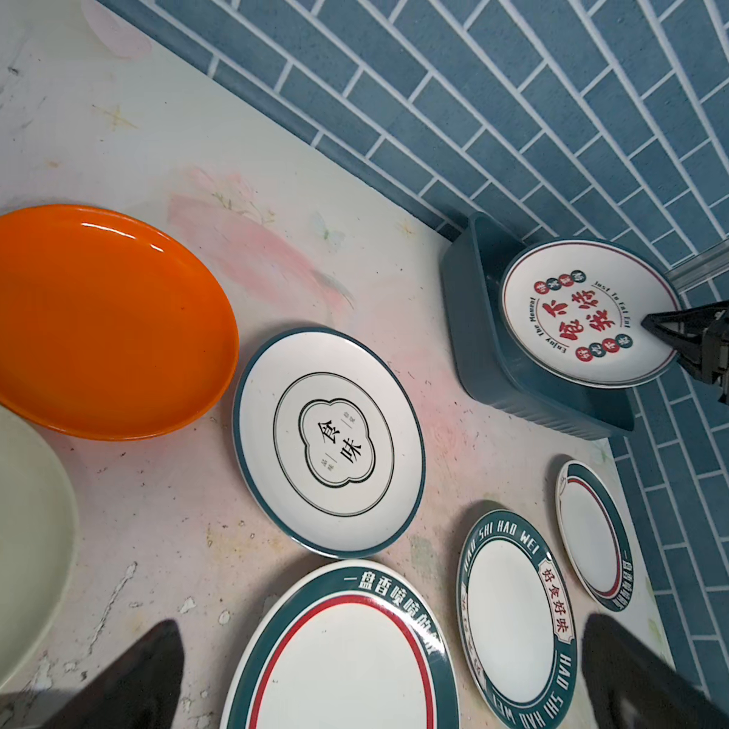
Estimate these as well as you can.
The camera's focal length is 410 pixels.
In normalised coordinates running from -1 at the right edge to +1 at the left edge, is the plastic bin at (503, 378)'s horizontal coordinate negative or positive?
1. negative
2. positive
1. negative
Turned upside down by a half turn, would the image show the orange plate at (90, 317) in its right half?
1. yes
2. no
1. yes
